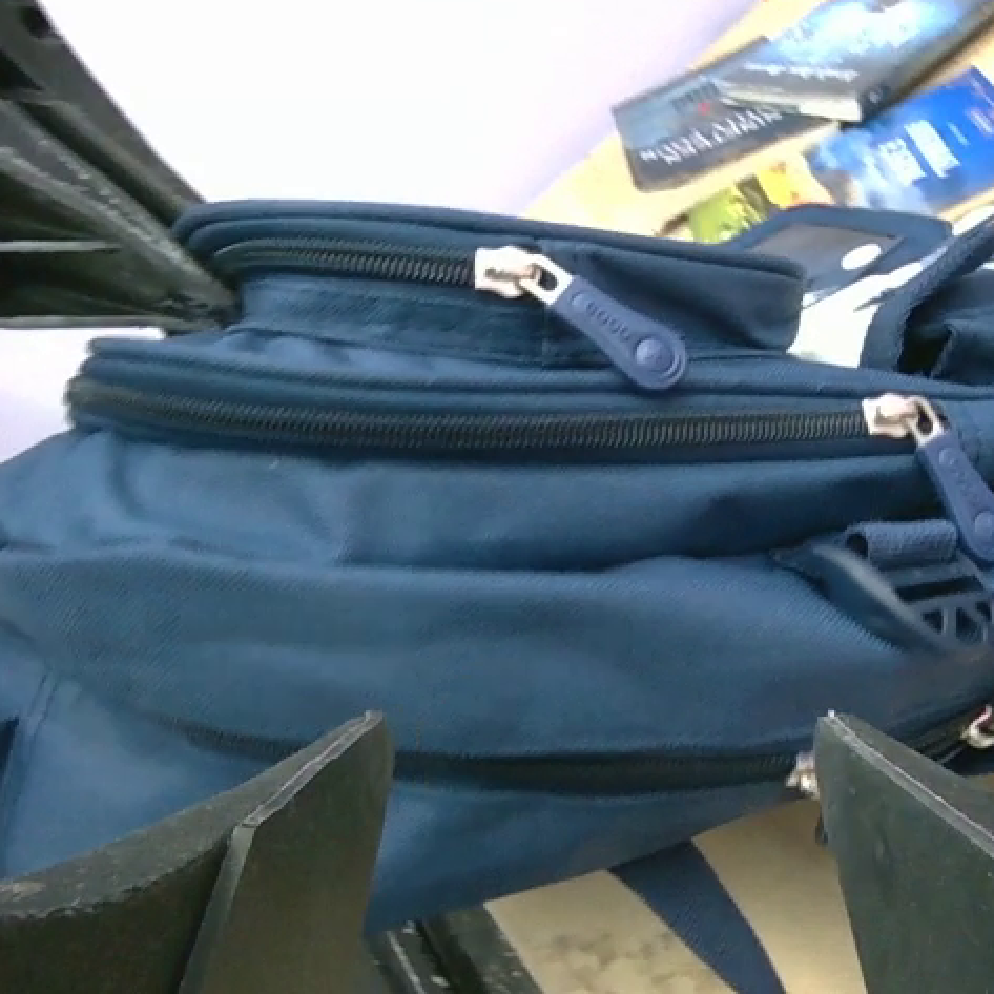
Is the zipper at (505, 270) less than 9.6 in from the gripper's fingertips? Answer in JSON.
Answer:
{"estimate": true}
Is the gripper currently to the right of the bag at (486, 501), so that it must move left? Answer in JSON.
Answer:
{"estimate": true}
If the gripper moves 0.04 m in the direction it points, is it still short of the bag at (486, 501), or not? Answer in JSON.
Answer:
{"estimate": true}
